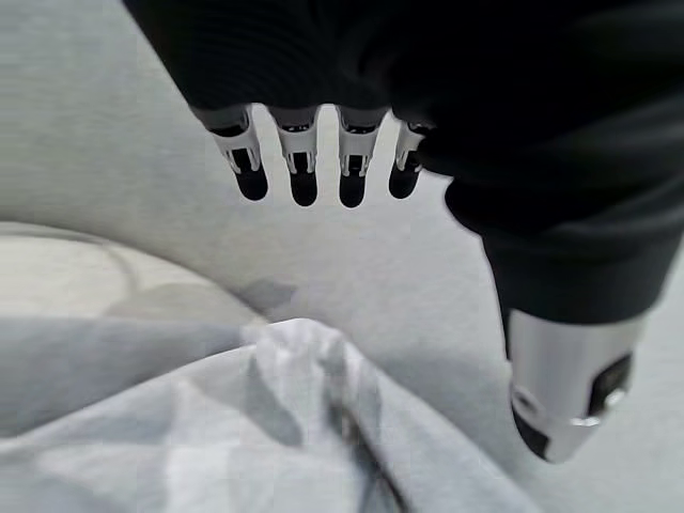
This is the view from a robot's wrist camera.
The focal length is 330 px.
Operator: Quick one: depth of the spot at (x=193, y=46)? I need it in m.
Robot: 0.064 meters
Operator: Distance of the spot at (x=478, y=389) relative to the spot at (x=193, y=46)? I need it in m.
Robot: 0.261 meters
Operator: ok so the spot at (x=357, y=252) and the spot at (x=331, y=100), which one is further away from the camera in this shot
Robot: the spot at (x=357, y=252)
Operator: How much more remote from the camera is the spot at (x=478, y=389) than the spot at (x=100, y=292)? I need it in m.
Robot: 0.056 meters
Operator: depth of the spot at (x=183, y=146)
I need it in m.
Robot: 0.221 meters
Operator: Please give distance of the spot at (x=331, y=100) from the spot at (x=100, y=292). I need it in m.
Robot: 0.188 meters
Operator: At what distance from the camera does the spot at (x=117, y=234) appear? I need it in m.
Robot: 0.246 meters
